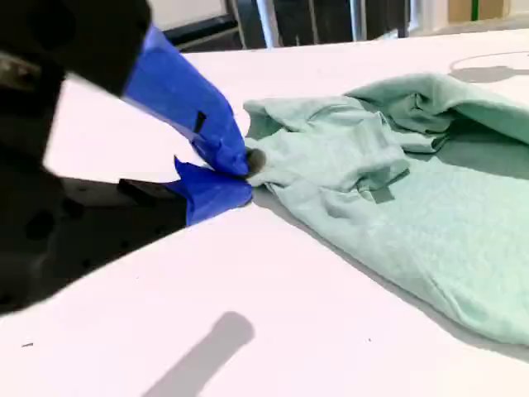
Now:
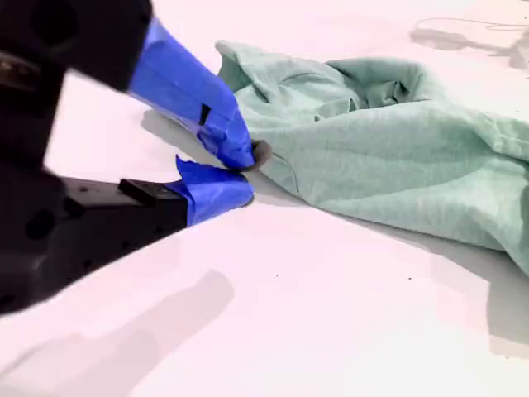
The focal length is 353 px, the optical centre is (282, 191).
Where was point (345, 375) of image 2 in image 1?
out of view
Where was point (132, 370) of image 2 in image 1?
out of view
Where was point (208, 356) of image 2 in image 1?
out of view
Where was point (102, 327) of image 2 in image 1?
out of view
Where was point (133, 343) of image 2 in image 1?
out of view
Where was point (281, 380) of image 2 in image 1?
out of view
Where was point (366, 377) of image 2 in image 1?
out of view
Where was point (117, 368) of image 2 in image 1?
out of view
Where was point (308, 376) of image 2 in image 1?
out of view
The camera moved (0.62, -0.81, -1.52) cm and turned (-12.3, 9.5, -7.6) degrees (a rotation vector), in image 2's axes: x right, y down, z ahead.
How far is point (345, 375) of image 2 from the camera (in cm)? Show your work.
Same point in image 1: out of view, so can't triangulate
Depth ~ 11.4 cm
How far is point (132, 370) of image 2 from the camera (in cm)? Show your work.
Same point in image 1: out of view, so can't triangulate
Depth ~ 11.5 cm
